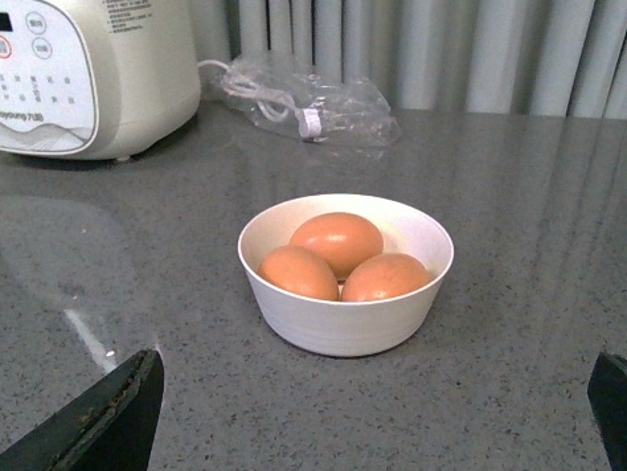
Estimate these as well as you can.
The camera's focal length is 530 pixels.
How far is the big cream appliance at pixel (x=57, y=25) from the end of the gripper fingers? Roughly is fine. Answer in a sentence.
The big cream appliance at pixel (x=57, y=25) is located 427 mm from the end effector's fingertips.
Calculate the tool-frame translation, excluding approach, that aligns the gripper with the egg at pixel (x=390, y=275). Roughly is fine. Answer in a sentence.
The in-plane displacement from the gripper axis to the egg at pixel (x=390, y=275) amounts to 25 mm right and 74 mm down.
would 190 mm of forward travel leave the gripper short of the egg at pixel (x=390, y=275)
no
